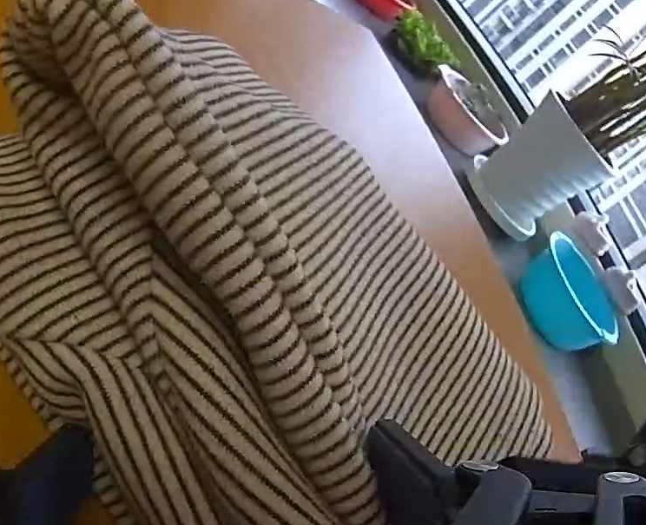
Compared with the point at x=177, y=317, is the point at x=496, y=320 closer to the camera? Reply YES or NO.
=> NO
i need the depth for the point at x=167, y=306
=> The point at x=167, y=306 sits about 12.7 centimetres away.
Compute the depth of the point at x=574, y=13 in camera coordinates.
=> It's 234.8 centimetres away.
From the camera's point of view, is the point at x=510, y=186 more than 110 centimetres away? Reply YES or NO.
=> YES
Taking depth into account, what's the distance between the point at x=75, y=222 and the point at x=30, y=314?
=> Roughly 2.3 centimetres in a straight line.
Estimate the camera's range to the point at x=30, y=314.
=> Roughly 13.2 centimetres.
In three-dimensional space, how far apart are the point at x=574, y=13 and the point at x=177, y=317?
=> 266.1 centimetres
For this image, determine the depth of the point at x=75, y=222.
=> Its depth is about 13.4 centimetres.
